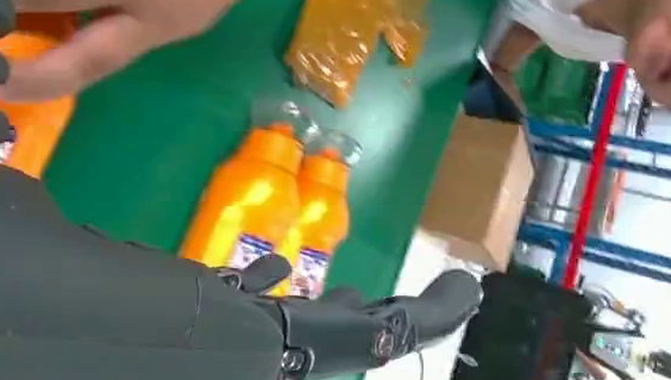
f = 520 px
**Which is the more distant of point column 274, row 141 and point column 494, row 210?
(A) point column 274, row 141
(B) point column 494, row 210**
(B) point column 494, row 210

**What's nearer the camera in this picture, point column 476, row 153 or point column 226, row 237?
(A) point column 226, row 237
(B) point column 476, row 153**
(A) point column 226, row 237

**So how far away from us is point column 579, row 72 in this picture?
(A) 2425 mm
(B) 4593 mm**
(A) 2425 mm

**How far does the camera sit from point column 476, row 190?
(A) 3009 mm
(B) 1567 mm
(C) 425 mm
(D) 816 mm**
(D) 816 mm

**Point column 242, row 10 — depth?
(A) 1313 mm
(B) 415 mm
(C) 739 mm**
(B) 415 mm

